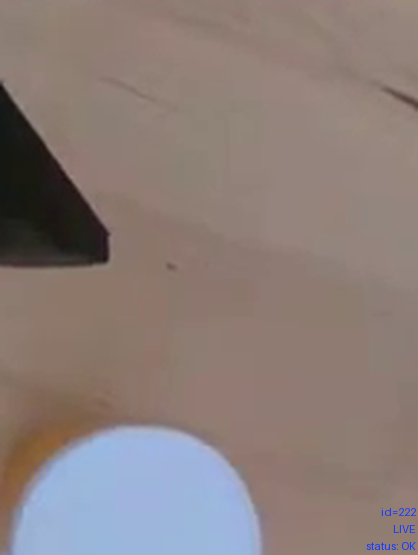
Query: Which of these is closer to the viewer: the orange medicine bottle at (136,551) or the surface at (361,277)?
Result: the orange medicine bottle at (136,551)
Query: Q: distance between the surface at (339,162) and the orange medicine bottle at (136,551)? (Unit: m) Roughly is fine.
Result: 0.13 meters
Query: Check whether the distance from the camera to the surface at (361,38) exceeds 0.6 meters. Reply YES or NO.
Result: NO
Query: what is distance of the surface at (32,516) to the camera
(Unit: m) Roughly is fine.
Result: 0.15 meters
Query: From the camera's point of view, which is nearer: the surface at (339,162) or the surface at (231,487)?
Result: the surface at (231,487)
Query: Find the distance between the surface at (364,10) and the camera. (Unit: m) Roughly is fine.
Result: 0.25 meters
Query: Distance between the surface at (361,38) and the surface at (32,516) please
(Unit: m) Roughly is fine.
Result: 0.16 meters
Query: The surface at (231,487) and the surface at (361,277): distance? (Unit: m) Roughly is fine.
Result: 0.10 meters
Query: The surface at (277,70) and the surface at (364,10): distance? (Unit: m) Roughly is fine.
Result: 0.03 meters
